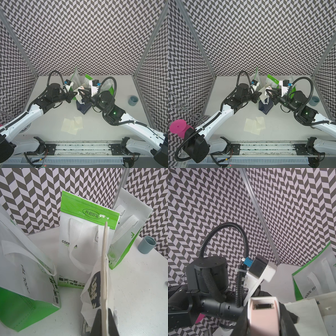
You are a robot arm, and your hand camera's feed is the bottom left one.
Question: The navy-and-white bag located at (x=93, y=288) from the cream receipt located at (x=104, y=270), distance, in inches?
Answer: 2.3 in

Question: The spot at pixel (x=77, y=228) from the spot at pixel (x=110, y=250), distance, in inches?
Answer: 8.0 in

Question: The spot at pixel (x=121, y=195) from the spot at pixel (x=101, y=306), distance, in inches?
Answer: 12.4 in

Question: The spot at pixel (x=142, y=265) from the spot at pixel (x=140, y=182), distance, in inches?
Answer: 18.5 in

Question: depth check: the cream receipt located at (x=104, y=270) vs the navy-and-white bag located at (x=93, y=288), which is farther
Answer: the navy-and-white bag

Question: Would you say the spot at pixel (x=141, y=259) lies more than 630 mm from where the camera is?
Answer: no

